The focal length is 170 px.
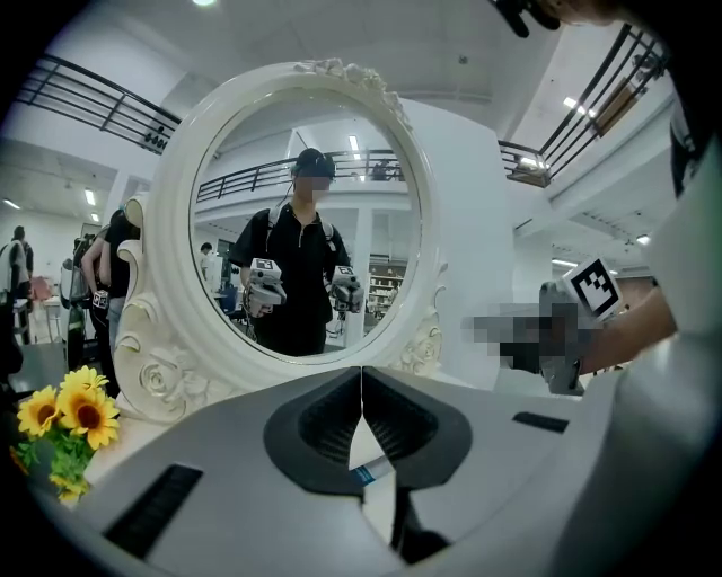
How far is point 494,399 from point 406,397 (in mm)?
41

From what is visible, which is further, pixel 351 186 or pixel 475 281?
pixel 351 186

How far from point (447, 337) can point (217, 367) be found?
75.1 cm

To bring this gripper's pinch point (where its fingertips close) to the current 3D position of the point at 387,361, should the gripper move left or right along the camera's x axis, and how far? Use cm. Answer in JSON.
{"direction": "right", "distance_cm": 4.6}

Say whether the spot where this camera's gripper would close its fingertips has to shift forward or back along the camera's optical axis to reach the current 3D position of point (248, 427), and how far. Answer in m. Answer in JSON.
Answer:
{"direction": "back", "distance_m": 0.066}

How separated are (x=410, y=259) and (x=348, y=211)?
2.735m

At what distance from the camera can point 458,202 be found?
650 mm

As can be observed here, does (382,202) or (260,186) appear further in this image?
(260,186)

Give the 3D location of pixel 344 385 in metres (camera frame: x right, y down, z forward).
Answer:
(-0.009, 0.055, 0.087)

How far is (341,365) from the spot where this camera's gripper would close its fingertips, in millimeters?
198

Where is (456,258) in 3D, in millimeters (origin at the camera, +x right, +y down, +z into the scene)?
(409, -122, 664)

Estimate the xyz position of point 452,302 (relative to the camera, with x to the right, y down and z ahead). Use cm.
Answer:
(39.2, 6.5, 66.5)

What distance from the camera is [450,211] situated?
657mm

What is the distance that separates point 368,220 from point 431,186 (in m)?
2.579

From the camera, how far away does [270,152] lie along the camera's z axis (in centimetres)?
321.4

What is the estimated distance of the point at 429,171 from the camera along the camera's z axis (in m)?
0.358

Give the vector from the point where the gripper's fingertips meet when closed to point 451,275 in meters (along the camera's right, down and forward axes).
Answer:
(0.379, -0.103, 0.558)

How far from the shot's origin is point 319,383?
83 mm

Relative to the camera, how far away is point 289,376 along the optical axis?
0.224 meters

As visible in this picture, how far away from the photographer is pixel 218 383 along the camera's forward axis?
17.5 centimetres

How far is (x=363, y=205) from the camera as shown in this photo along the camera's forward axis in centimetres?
276.0

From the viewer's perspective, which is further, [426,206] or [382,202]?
[382,202]

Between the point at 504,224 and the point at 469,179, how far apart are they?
0.265 m

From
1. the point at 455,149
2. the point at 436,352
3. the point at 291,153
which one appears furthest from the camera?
the point at 291,153

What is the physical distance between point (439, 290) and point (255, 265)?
0.522 metres

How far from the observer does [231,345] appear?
183mm

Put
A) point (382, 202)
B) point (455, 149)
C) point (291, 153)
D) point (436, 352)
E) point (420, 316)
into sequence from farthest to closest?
point (291, 153) > point (382, 202) > point (455, 149) > point (436, 352) > point (420, 316)
